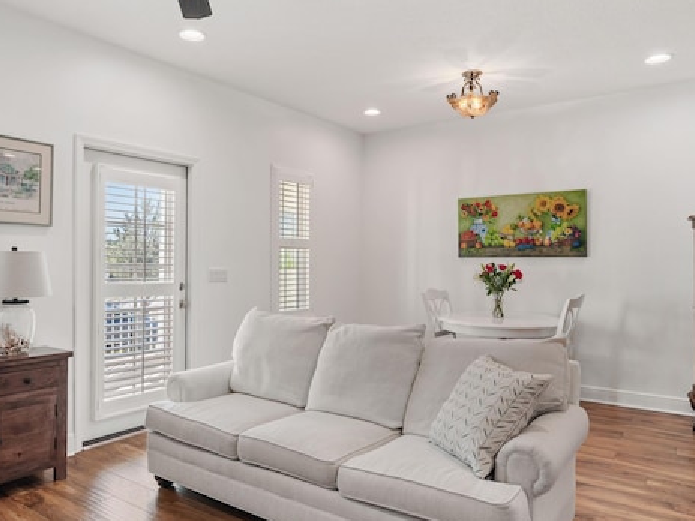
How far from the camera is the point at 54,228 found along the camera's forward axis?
3.56 m

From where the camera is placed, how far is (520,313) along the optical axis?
5290mm

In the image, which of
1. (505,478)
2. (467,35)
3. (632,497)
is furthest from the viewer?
(467,35)

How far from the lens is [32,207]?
3416 millimetres

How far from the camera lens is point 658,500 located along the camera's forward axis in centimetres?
294

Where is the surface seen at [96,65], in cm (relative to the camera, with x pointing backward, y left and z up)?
(-378, 176, 137)

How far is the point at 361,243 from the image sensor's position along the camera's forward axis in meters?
6.53

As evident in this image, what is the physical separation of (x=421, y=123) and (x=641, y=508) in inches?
170

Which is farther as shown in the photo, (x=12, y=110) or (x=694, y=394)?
(x=694, y=394)

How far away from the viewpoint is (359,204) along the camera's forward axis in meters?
6.51

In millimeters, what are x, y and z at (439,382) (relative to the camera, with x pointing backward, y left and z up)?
(-2658, -441, -587)

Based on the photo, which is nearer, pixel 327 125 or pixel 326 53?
pixel 326 53

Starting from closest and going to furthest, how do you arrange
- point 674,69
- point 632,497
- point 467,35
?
point 632,497 → point 467,35 → point 674,69

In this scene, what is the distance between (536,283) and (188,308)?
326cm

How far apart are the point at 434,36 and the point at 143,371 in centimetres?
322

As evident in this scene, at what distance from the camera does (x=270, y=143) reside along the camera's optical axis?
207 inches

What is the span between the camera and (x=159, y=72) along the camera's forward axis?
4205 mm

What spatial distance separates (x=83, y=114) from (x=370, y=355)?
2572 mm

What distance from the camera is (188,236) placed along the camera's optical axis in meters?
4.42

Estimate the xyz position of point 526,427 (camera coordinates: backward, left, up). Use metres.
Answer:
(-2.22, -0.72, -0.67)

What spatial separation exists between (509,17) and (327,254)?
127 inches

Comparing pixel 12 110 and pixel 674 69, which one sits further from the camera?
pixel 674 69

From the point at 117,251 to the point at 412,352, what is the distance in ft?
7.67
